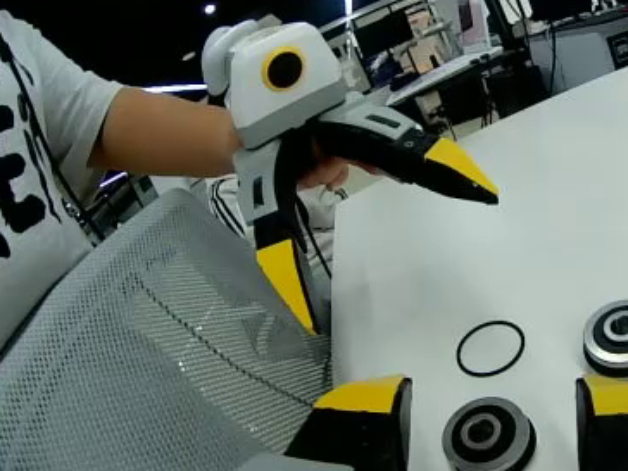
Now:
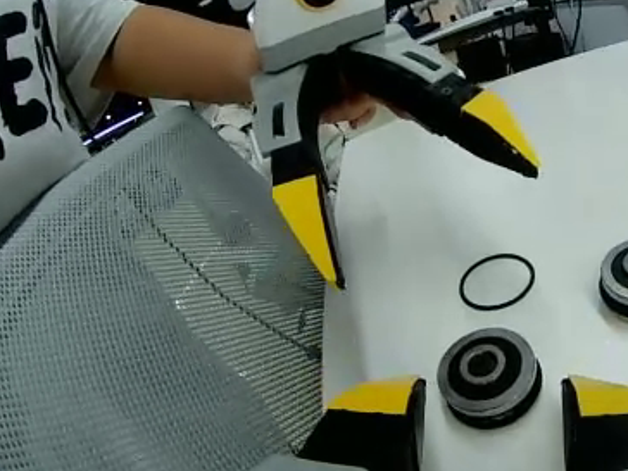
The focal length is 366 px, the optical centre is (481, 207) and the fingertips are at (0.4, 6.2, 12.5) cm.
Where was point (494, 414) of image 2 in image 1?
out of view
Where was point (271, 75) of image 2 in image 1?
[250, 151]
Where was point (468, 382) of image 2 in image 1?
[469, 448]
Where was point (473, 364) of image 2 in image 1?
[473, 432]
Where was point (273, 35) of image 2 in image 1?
[248, 116]
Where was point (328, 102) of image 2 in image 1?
[304, 169]
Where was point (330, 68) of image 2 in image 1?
[302, 139]
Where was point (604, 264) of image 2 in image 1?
[587, 329]
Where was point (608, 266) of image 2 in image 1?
[590, 331]
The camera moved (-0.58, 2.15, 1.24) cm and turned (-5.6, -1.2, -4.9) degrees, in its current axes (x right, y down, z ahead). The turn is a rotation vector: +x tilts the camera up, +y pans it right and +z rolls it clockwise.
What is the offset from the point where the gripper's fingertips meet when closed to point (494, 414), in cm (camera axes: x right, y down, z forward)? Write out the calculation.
Same point in image 1: out of view, so can't triangulate
Depth ~ 12.2 cm
Right of the camera ~ 0.5 cm
Down from the camera ~ 7.8 cm
Offset = (right, down, depth) - fingertips = (0.5, 7.8, 12.2) - (0.4, 6.2, 12.5) = (0.1, 1.6, -0.3) cm
Would the fingertips close on that exact spot? maybe
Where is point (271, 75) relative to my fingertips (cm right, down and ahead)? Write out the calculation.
Same point in image 1: (250, 151)
Lens distortion: too large to triangulate
Depth ~ 17.0 cm
Right of the camera ~ -11.7 cm
Down from the camera ~ -7.4 cm
Offset = (right, down, depth) - fingertips = (-11.7, -7.4, 17.0) - (0.4, 6.2, 12.5) = (-12.1, -13.6, 4.5) cm
Would the fingertips close on that exact spot? no
